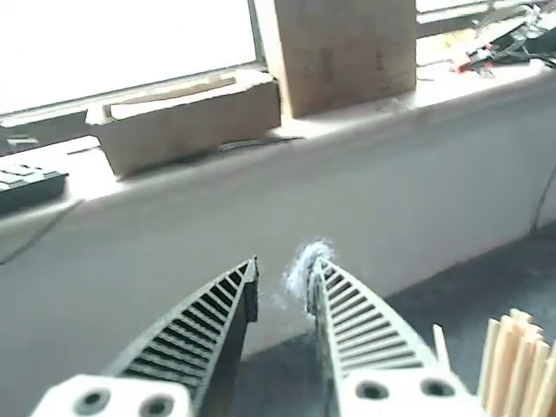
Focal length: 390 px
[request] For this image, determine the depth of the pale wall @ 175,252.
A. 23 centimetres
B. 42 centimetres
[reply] B
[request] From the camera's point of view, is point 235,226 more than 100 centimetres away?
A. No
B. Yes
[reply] A
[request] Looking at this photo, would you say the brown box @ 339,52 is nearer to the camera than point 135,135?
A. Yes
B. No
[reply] B
